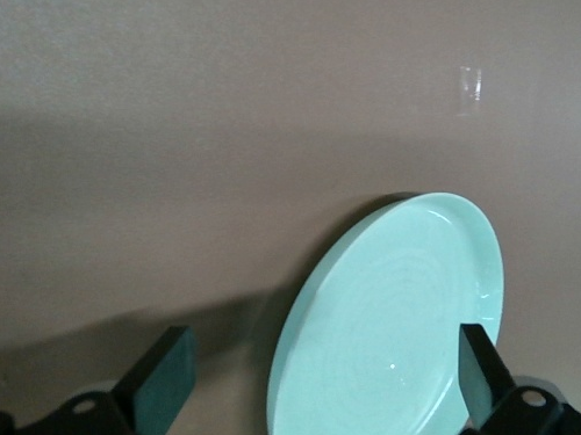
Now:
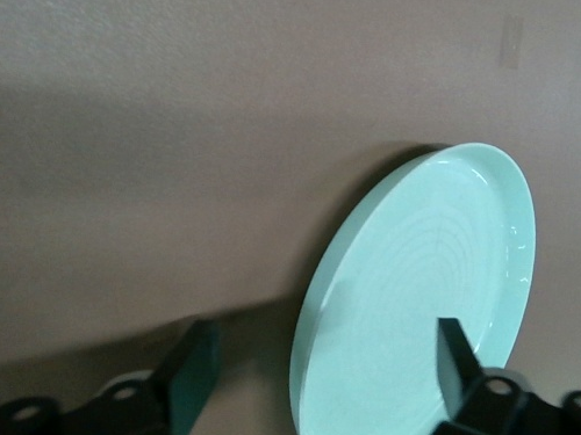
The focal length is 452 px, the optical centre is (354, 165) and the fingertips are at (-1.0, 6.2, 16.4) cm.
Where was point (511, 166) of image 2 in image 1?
[475, 212]
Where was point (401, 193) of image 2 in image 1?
[370, 239]
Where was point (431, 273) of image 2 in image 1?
[403, 308]
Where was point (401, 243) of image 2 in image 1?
[372, 283]
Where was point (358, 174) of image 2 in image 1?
[327, 226]
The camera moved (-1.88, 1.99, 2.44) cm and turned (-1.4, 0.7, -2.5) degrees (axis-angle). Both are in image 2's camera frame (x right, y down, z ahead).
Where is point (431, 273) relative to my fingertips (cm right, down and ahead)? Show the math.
Match in image 1: (403, 308)
Lens distortion: small
Corrected for the turn = (403, 308) rotated by (1.4, -0.7, 2.5) degrees = (391, 298)
Parallax in x = 391 - 431 = -40 px
Pixels from centre = 391 - 354 = 37 px
Depth = (focal length * move right - pixels from centre * move ahead) / parallax = (452 * (-1.88) - 37 * 2.44) / (-40) = (-849.76 - 90.28) / (-40) = -940.04 / (-40) = 23.5 cm
Right of the camera = (x - centre x) * depth / focal length = (431 - 354) * 23.5 / 452 = 4.0 cm
Down from the camera = (y - centre y) * depth / focal length = (273 - 165) * 23.5 / 452 = 5.6 cm
From the fingertips = (right, down, depth) - fingertips = (4.0, 5.6, 23.5) - (-1.0, 6.2, 16.4) = (5.0, -0.6, 7.1) cm
Between the fingers? no
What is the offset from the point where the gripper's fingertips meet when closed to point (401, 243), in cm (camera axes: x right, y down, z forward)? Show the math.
Match in image 1: (372, 283)
Lens distortion: small
Corrected for the turn = (372, 283) rotated by (1.4, -0.7, 2.5) degrees = (361, 272)
Parallax in x = 361 - 401 = -40 px
Pixels from centre = 361 - 354 = 7 px
Depth = (focal length * move right - pixels from centre * move ahead) / parallax = (452 * (-1.88) - 7 * 2.44) / (-40) = (-849.76 - 17.08) / (-40) = -866.84 / (-40) = 21.7 cm
Right of the camera = (x - centre x) * depth / focal length = (401 - 354) * 21.7 / 452 = 2.3 cm
Down from the camera = (y - centre y) * depth / focal length = (243 - 165) * 21.7 / 452 = 3.7 cm
From the fingertips = (right, down, depth) - fingertips = (2.3, 3.7, 21.7) - (-1.0, 6.2, 16.4) = (3.3, -2.5, 5.3) cm
Between the fingers? no
